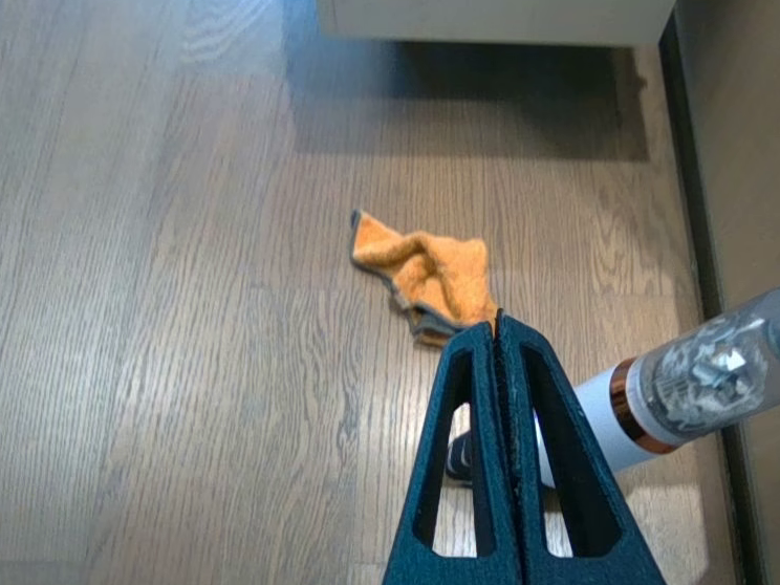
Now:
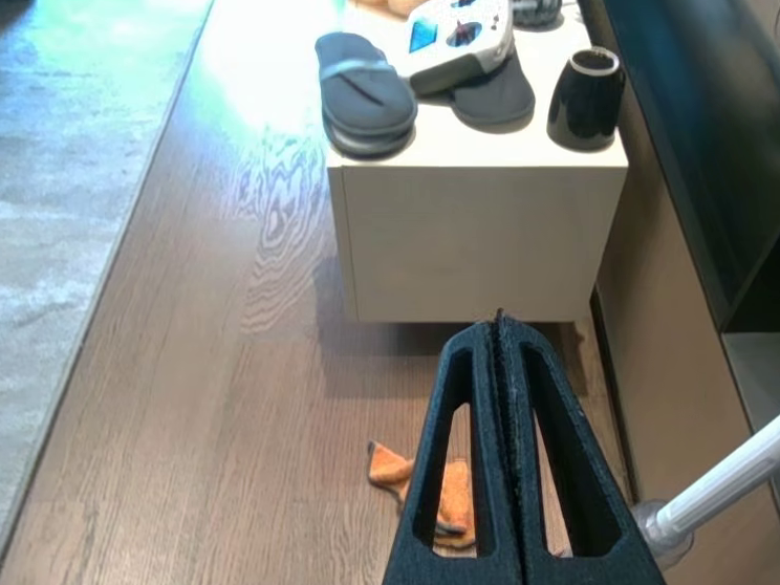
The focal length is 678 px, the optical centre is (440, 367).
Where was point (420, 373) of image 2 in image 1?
[424, 123]
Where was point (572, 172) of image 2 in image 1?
out of view
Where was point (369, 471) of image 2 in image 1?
[353, 249]
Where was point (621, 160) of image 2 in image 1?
out of view
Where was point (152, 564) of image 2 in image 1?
[65, 364]
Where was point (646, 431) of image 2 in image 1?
[742, 201]
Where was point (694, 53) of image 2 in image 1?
out of view
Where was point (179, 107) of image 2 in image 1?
out of view
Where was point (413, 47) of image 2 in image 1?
out of view
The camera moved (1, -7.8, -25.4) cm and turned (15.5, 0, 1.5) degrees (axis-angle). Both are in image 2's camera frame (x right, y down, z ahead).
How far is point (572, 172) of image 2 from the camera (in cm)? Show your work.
Same point in image 1: out of view, so can't triangulate
Estimated depth ≈ 85.1 cm
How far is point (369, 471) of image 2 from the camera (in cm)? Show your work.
Same point in image 1: (353, 249)
Lens distortion: small
With the camera's turn undone = (353, 249) rotated by (-15.5, 0, -1.5) degrees = (353, 436)
Shift in y = 436 − 471 = -35 px
Pixels from centre = 436 − 367 = 69 px
Depth = (focal length × move down − pixels from centre × move ahead) ÷ shift = (678 × (-7.8) − 69 × (-25.4)) ÷ (-35) = (-5288.4 − (-1752.6)) ÷ (-35) = -3535.8 ÷ (-35) = 101.0 cm
